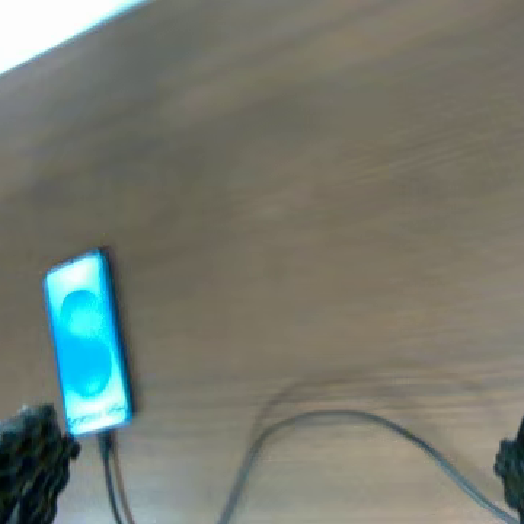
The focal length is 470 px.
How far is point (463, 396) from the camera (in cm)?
32.0
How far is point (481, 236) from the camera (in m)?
0.330
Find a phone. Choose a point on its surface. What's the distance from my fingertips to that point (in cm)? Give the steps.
Where the fingertips would meet: pixel (290, 434), depth ~ 9.5 cm
Phone: pixel (77, 281), depth ~ 44.7 cm
Forward = object depth - fingertip depth = 44.7 - 9.5 = 35.2 cm
Right of the fingertips ~ -20.2 cm
Down from the fingertips ~ -1.5 cm
Distance = sqrt(forward**2 + right**2 + down**2) = sqrt(35.2**2 + (-20.2)**2 + (-1.5)**2) = 40.6 cm
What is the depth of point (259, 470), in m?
0.366
